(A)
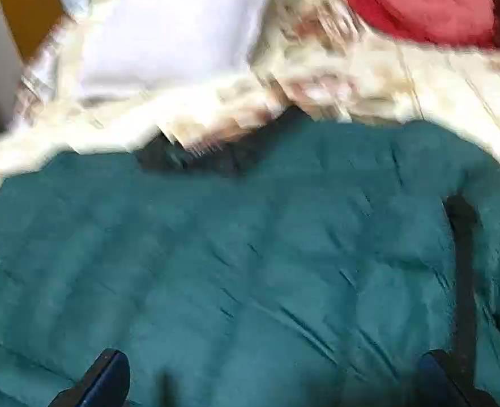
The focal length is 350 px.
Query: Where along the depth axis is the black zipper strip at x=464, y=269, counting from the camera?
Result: 14.4 cm
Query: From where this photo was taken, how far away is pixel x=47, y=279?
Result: 21.7 cm
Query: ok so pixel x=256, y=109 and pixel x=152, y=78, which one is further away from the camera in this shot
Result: pixel x=152, y=78
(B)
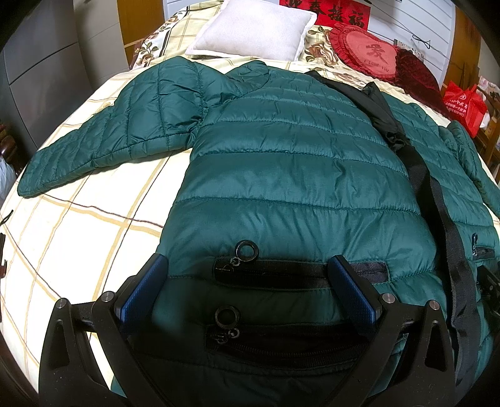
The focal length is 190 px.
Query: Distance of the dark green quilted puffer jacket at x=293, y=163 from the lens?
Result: 13.9 cm
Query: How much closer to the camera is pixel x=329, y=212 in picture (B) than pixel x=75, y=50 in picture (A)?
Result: 67.7 cm
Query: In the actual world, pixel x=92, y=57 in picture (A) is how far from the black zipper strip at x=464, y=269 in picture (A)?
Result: 78.8 cm
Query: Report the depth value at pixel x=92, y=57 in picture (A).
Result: 67.7 cm
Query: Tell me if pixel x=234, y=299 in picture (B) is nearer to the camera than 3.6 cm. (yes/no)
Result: no
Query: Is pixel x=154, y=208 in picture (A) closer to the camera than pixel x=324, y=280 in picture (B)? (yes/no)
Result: no
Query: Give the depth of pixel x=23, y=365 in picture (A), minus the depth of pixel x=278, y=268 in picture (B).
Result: 6.7 cm
